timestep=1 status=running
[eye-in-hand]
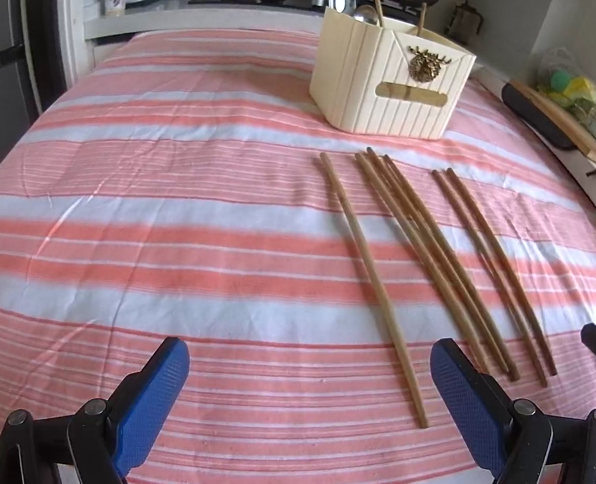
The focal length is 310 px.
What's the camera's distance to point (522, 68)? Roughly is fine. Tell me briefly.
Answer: The image puts point (522, 68) at a depth of 0.72m.
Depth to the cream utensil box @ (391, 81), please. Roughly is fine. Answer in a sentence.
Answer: From where the picture was taken, the cream utensil box @ (391, 81) is about 0.28m away.
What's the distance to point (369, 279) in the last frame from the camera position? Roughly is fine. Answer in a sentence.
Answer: Seen from the camera, point (369, 279) in the last frame lies at a depth of 0.20m.
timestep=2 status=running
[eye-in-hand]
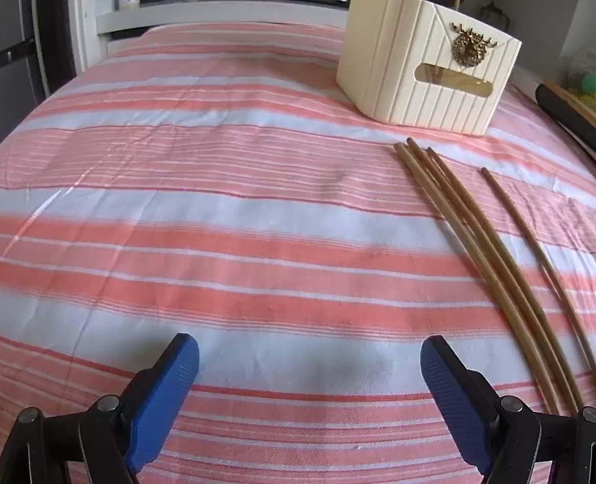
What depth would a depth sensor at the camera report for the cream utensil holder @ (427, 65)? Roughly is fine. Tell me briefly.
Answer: The cream utensil holder @ (427, 65) sits 0.23m from the camera.
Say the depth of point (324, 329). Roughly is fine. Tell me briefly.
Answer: Point (324, 329) has a depth from the camera of 0.13m.
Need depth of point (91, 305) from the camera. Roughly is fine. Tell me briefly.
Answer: Point (91, 305) sits 0.12m from the camera.
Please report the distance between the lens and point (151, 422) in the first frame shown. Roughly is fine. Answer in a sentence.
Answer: Point (151, 422) in the first frame shown has a depth from the camera of 0.08m.
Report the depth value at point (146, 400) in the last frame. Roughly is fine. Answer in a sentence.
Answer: In camera coordinates, point (146, 400) in the last frame has a depth of 0.07m.
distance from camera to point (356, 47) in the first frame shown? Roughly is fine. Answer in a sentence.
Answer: Seen from the camera, point (356, 47) in the first frame shown lies at a depth of 0.26m.
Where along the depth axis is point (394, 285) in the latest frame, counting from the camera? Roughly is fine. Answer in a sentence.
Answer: The camera is separated from point (394, 285) in the latest frame by 0.15m.
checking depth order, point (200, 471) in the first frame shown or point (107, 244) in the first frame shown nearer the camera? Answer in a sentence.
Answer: Looking at point (200, 471) in the first frame shown and point (107, 244) in the first frame shown, what sits nearer the lens is point (200, 471) in the first frame shown.
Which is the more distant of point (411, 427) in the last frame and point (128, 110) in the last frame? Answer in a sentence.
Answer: Of point (411, 427) in the last frame and point (128, 110) in the last frame, the one sitting further away is point (128, 110) in the last frame.
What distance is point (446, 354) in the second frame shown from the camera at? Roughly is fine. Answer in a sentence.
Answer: Relative to the camera, point (446, 354) in the second frame shown sits at a depth of 0.09m.
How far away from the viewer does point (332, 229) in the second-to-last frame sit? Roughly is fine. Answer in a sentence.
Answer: Looking through the camera, point (332, 229) in the second-to-last frame is about 0.23m away.
